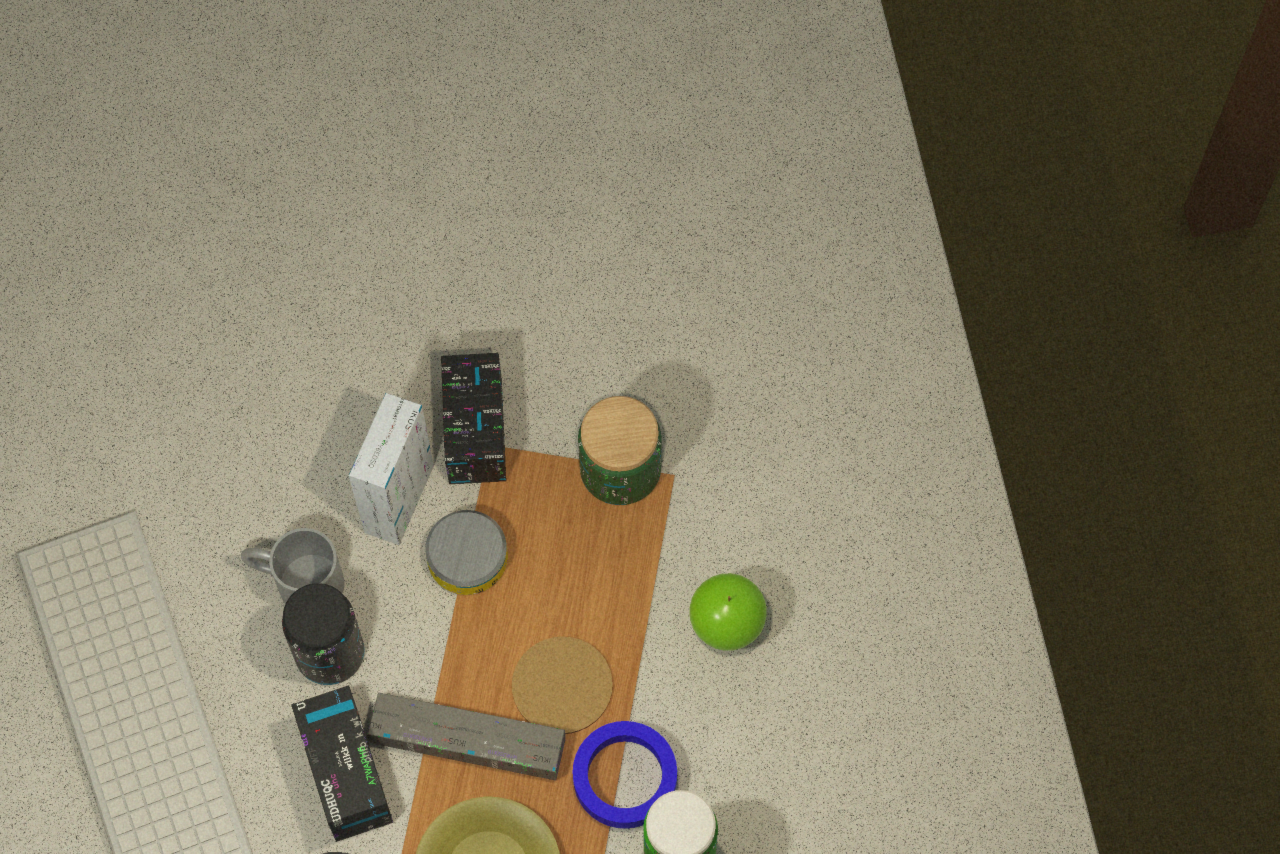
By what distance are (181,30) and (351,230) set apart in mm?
329

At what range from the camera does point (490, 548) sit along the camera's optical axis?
2.790 metres

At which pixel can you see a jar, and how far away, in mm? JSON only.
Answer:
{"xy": [323, 634], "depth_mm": 2662}

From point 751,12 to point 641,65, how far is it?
0.144 meters

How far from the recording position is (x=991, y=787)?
107.45 inches

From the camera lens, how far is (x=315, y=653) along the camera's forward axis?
267.4cm

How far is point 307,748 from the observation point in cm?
266.8

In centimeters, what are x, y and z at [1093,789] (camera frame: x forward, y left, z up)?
(352.9, -59.7, -47.7)

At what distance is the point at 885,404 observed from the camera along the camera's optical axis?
2.893 m

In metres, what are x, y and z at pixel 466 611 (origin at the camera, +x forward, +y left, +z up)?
(2.800, 0.181, -0.193)

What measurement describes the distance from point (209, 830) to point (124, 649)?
0.706 ft

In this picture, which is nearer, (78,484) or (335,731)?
(335,731)

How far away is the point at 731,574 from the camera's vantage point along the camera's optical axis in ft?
9.045

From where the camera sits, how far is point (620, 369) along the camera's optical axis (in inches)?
114.54

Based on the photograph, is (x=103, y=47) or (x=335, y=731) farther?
(x=103, y=47)

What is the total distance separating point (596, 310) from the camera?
2937 mm

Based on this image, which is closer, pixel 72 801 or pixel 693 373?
pixel 72 801

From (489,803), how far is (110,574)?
47.2 centimetres
